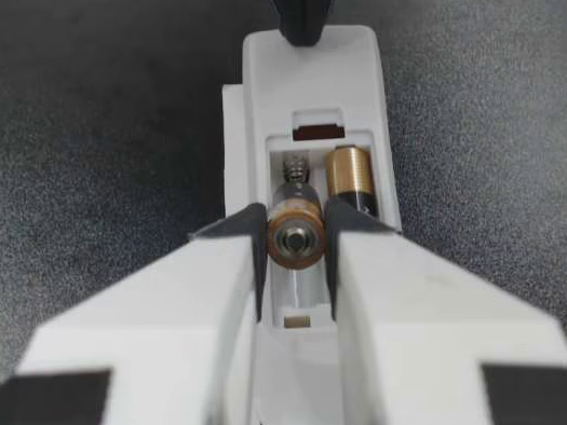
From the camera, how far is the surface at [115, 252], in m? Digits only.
0.216
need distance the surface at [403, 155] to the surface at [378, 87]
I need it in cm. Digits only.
2.8
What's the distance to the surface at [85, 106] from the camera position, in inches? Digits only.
9.7
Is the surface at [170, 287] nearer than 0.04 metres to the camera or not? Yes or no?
No
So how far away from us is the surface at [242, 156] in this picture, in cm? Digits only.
23.0
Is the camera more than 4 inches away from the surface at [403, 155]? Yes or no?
Yes
